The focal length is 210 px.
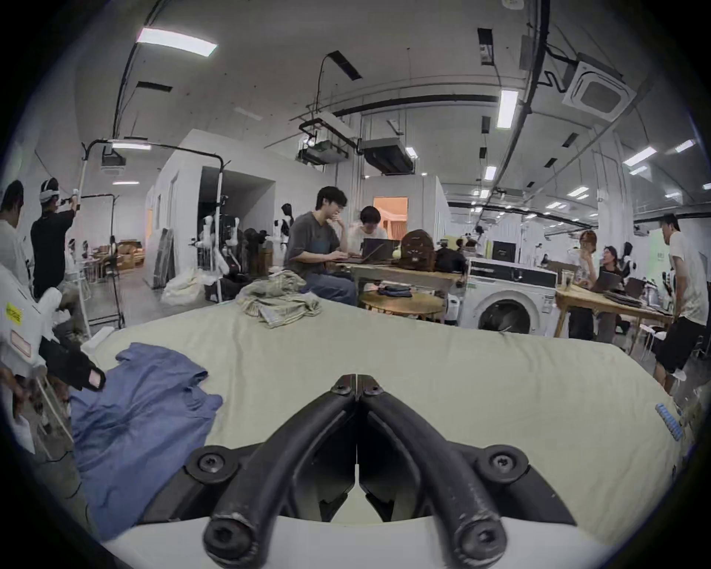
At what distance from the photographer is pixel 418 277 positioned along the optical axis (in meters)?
1.323

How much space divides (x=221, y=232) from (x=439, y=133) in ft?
22.857

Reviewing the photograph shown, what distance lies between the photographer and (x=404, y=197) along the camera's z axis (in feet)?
19.278

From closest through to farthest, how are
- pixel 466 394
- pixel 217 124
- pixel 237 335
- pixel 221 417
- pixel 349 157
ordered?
pixel 221 417 < pixel 466 394 < pixel 237 335 < pixel 217 124 < pixel 349 157

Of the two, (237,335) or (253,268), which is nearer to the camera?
(237,335)

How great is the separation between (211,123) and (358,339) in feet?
19.903

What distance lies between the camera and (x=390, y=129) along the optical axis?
5.549 metres

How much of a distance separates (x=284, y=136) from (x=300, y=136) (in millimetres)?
560

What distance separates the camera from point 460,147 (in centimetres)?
573.3

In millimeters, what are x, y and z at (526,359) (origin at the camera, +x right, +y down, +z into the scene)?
(553, 242, 507)

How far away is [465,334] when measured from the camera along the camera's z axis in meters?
0.736

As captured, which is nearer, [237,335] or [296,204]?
[237,335]

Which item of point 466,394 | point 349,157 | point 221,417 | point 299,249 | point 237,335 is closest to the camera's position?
point 221,417

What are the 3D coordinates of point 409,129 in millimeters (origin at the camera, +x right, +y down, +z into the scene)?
(1738, -5015, 5491)

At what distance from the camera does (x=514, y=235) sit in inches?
236.15

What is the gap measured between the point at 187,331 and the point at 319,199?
1.380m

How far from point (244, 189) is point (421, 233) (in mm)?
5227

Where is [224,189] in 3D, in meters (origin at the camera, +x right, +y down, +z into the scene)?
(-3.351, -2.454, 4.383)

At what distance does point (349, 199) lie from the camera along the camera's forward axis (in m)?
5.907

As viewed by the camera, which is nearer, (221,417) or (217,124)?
(221,417)

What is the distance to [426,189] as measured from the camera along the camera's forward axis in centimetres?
557.0

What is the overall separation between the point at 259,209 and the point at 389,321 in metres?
5.171

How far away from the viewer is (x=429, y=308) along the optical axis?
4.987 ft
